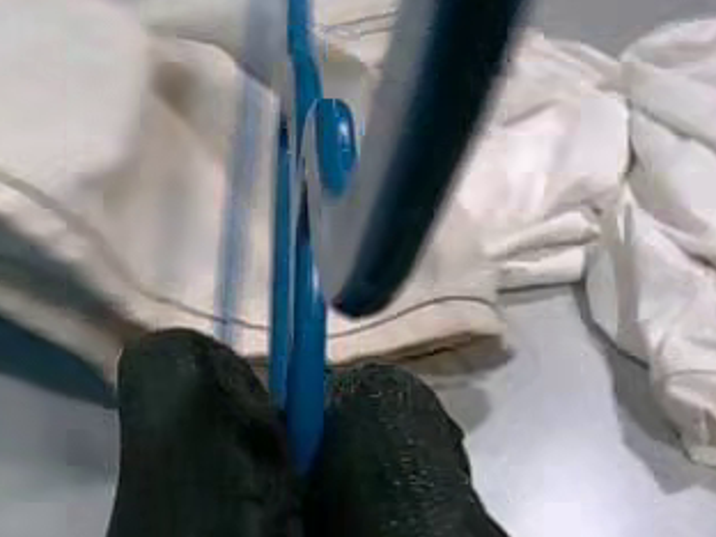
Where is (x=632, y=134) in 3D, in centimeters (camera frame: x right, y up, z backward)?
(10.8, 5.3, -39.7)

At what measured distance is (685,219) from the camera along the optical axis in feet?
1.140

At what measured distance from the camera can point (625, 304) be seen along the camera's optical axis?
0.324 m

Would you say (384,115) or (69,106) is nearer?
(384,115)

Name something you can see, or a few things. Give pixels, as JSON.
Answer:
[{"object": "blue wire", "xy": [294, 226]}]

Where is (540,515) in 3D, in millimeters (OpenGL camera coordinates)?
(49, -68, -260)

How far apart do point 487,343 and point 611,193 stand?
92 millimetres

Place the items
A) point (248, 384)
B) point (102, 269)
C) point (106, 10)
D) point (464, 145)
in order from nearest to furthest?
1. point (464, 145)
2. point (248, 384)
3. point (102, 269)
4. point (106, 10)

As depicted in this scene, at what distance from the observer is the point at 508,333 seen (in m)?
0.322

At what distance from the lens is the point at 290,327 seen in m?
0.087

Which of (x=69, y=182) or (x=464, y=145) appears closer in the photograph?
(x=464, y=145)

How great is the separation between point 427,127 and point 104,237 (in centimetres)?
19.1

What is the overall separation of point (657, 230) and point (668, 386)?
0.239 ft

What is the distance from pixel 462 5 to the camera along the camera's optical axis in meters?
0.051

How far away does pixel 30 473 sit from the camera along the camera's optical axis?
237mm

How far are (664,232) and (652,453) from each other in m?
0.091

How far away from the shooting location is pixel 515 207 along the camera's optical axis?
0.348m

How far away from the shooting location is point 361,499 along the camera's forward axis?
0.071 metres
